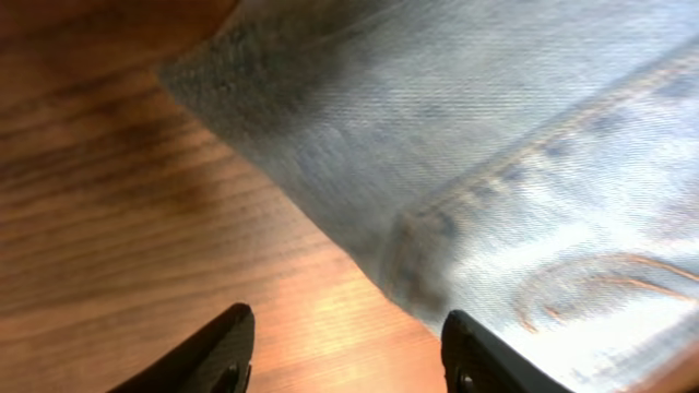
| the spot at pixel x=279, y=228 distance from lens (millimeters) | 120 |
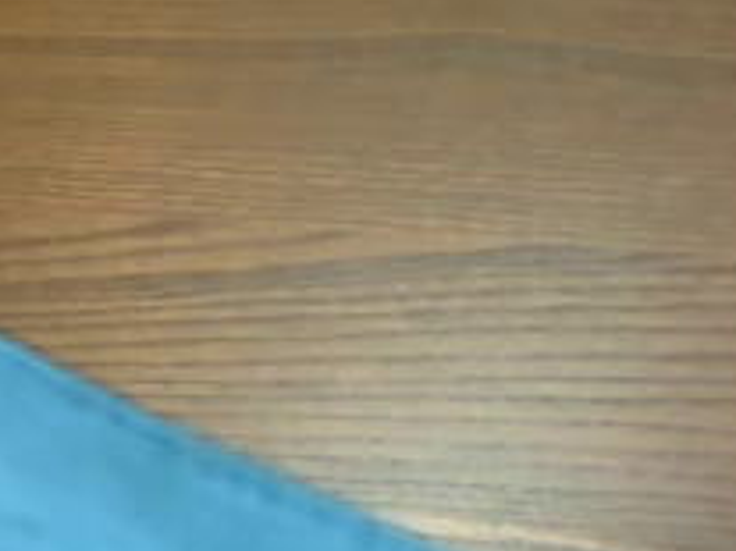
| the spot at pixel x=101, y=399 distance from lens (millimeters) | 498 |
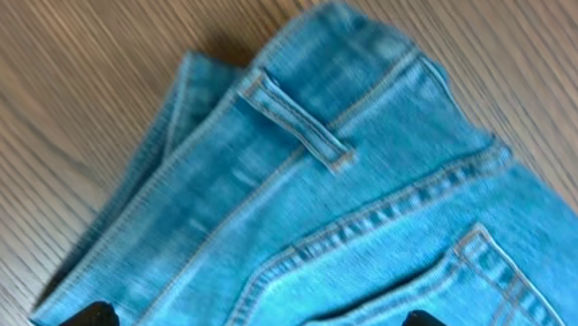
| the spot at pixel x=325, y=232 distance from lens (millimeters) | 241 |
